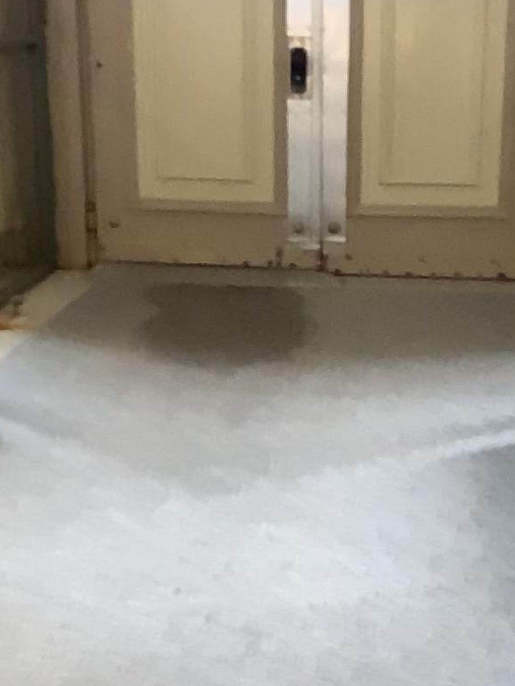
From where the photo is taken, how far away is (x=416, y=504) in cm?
399

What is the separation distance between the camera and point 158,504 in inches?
158

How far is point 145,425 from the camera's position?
15.4ft

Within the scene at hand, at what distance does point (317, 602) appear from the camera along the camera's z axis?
337cm
